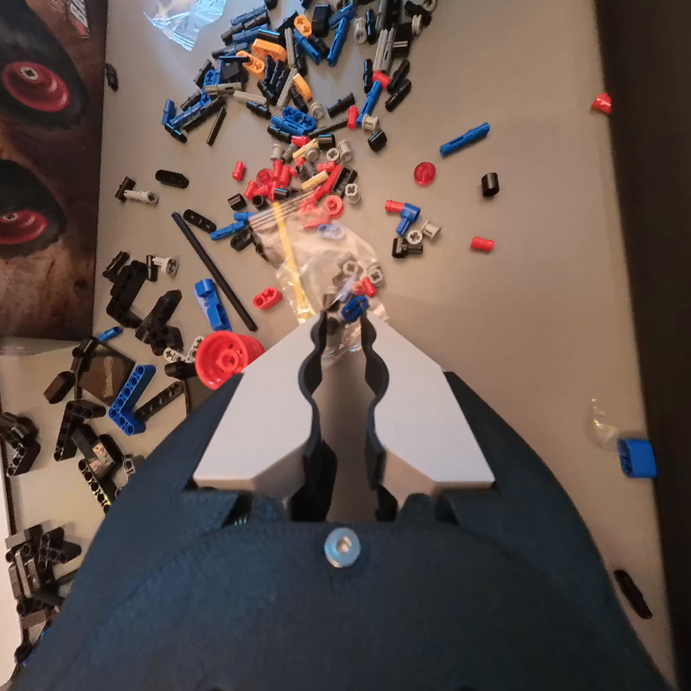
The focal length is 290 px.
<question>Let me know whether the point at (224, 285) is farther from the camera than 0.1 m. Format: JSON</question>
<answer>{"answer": true}</answer>
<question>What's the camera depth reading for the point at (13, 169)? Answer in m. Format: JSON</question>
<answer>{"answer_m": 0.159}</answer>
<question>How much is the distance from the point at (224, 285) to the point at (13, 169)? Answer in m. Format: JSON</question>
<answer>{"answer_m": 0.127}</answer>
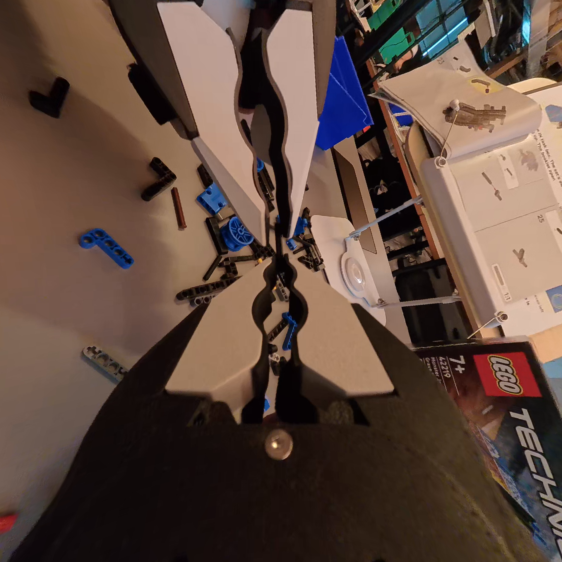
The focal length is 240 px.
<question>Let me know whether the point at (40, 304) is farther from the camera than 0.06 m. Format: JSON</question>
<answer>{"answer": true}</answer>
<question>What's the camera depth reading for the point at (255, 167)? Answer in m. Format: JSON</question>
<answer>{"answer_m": 0.117}</answer>
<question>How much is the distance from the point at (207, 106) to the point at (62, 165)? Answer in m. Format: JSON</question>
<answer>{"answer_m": 0.135}</answer>
